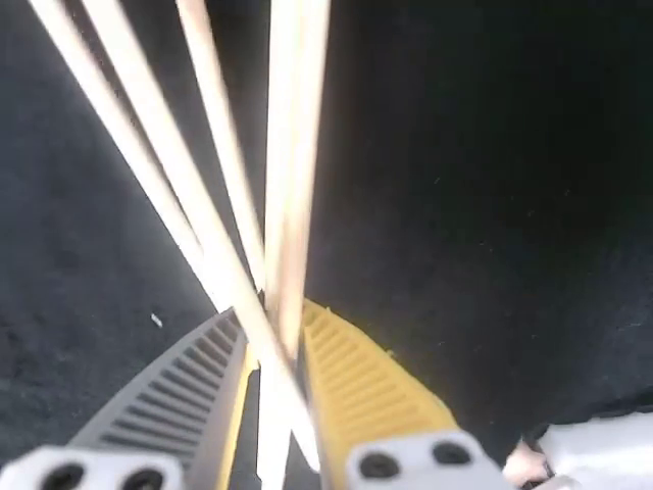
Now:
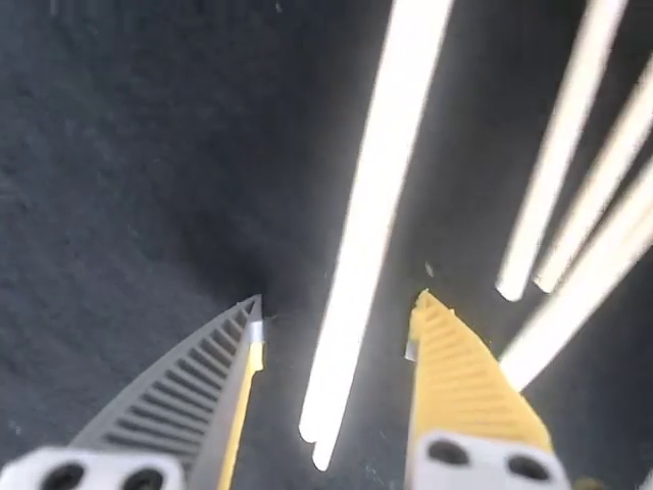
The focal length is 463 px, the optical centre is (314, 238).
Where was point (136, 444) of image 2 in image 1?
on the gripper
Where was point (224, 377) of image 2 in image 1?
on the gripper
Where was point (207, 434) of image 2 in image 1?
on the gripper
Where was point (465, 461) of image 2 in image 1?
on the gripper
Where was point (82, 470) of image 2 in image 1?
on the gripper
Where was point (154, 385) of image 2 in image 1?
on the gripper
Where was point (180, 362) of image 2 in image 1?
on the gripper
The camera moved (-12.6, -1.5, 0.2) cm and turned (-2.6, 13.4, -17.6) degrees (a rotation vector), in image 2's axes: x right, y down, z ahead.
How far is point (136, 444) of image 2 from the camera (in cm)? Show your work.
Match in image 1: it moves with the camera, so can't triangulate
Depth by eye ≈ 7.7 cm
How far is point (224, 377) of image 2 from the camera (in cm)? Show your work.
Match in image 1: it moves with the camera, so can't triangulate
Depth by eye ≈ 9.8 cm
